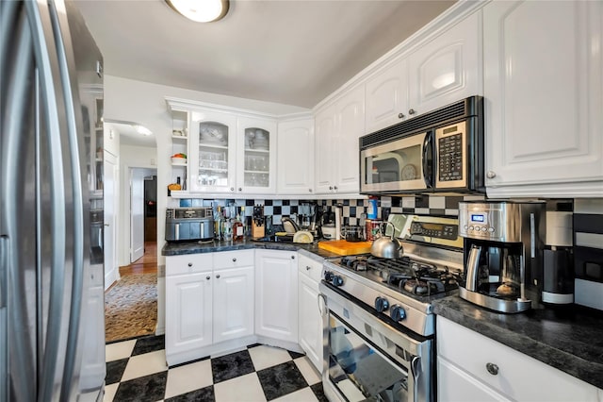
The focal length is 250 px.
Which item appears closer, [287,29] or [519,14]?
[519,14]

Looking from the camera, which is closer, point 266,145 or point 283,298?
point 283,298

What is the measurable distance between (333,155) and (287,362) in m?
1.73

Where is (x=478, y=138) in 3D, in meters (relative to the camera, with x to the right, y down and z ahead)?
(0.78, -0.28, 1.11)

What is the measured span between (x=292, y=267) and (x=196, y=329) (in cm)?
89

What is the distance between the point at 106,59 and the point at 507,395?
3047 mm

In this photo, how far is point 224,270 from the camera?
2.06 m

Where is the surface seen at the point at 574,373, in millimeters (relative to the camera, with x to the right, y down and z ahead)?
(707, 445, 651)

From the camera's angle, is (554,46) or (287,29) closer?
(554,46)

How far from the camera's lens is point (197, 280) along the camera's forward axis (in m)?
1.97

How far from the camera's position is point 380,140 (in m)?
1.63

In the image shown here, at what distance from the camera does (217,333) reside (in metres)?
2.04

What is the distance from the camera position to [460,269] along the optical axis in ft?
4.52

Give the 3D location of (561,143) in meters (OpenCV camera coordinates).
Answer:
(0.91, -0.20, 0.88)

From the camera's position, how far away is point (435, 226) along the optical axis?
157 cm

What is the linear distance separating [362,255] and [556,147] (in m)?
1.14

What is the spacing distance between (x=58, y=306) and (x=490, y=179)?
1.46 metres

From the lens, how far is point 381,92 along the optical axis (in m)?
1.67

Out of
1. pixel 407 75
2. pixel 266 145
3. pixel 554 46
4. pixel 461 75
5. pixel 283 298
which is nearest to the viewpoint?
pixel 554 46

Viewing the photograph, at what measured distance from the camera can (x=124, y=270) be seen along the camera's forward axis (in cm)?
435

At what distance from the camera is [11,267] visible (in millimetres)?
420

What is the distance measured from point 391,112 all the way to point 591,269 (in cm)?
117

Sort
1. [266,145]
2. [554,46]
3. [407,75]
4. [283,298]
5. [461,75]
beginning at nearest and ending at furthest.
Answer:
[554,46] → [461,75] → [407,75] → [283,298] → [266,145]
